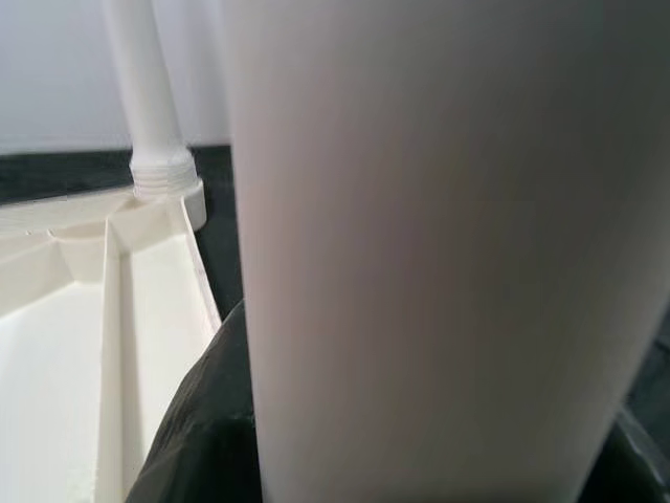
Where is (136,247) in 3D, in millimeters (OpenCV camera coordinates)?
(-155, 0, 327)

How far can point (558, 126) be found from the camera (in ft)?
0.152

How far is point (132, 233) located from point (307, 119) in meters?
0.315

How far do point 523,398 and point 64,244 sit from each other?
0.996 ft

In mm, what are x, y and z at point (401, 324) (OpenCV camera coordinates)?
(9, 10, 56)

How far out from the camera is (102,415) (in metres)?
0.165

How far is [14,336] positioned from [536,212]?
0.277 meters

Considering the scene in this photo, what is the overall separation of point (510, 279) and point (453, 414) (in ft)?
0.073

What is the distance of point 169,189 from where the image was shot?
34.6 centimetres

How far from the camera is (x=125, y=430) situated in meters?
0.170

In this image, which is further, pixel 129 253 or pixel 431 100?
pixel 129 253

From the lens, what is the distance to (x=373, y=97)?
4.7 centimetres

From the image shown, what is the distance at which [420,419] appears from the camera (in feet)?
0.201

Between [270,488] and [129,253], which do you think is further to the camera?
[129,253]

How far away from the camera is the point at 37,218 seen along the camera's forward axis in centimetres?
32.5

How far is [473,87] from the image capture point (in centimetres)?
4.6

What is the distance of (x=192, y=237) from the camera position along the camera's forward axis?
298 mm

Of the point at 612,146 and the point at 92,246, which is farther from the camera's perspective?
the point at 92,246

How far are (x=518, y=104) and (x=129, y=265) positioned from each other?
0.313 meters

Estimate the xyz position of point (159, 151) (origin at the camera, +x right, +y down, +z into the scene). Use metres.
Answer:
(-0.144, -0.078, 0.341)

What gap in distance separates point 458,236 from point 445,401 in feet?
0.082
